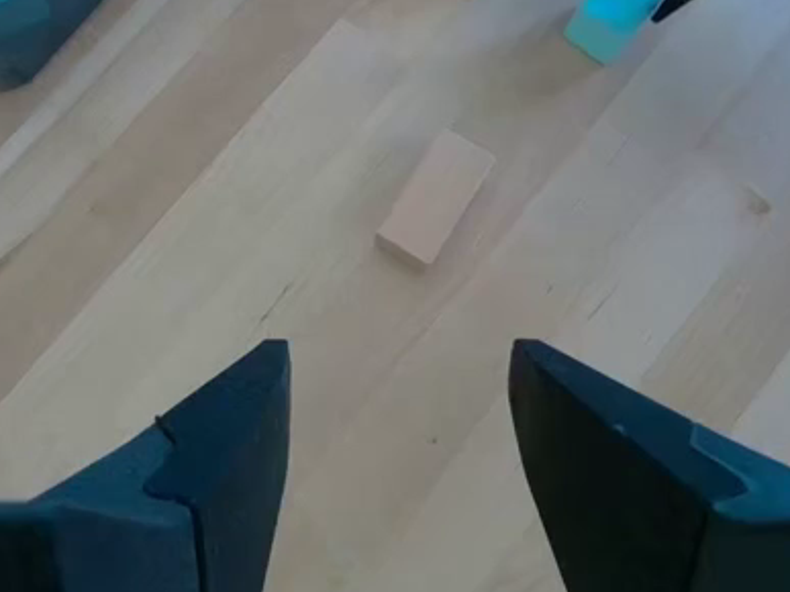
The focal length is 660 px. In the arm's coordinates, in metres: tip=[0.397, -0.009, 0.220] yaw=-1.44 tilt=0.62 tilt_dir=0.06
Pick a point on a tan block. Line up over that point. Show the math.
Tan block: at (433, 196)
Spot straight below the gripper: (331, 422)
Error right in the image ≈ 0.046 m
Error up in the image ≈ 0.103 m
Image right, in the arm's axes = (cos(yaw), sin(yaw)) = (cos(-1.44), sin(-1.44)) = (0.130, -0.991)
Image up, in the arm's axes = (-sin(yaw), cos(yaw)) = (0.991, 0.130)
Move = error right × image right + error up × image up = 0.046 × (0.130, -0.991) + 0.103 × (0.991, 0.130) = (0.108, -0.032) m
Goal = tip + move = (0.397, -0.009) + (0.108, -0.032) = (0.505, -0.041) m
Distance to move = √(0.108² + (-0.032)²) = 0.113 m
Lined up to begin with (within 0.02 m)? 0.113 ≥ 0.02, so no
